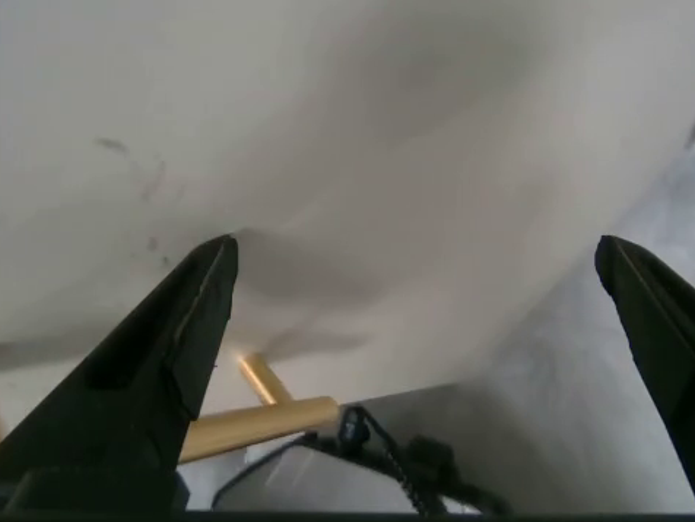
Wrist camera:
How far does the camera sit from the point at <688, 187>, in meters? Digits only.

0.620

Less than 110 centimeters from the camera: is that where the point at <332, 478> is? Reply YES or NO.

YES

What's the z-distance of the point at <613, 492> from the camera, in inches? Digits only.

23.4

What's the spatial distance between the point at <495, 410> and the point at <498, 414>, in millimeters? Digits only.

7

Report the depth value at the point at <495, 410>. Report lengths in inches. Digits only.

27.0

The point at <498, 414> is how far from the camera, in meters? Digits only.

0.682

